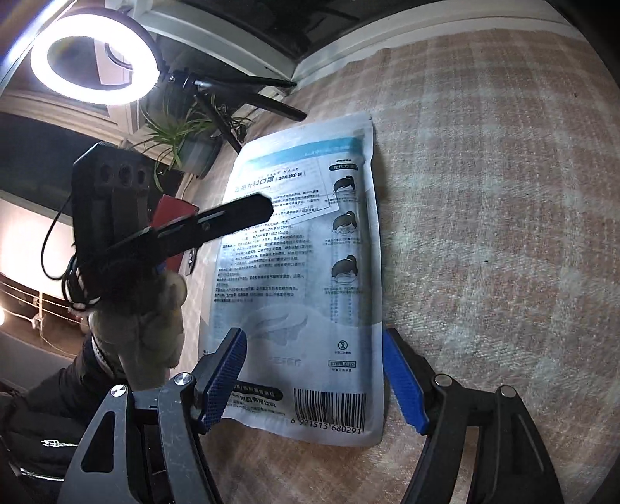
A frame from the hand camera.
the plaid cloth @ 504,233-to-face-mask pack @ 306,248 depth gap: 53 millimeters.
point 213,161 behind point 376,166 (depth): 449 millimeters.
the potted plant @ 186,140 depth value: 531 millimeters.
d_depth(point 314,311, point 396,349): 32 millimeters.
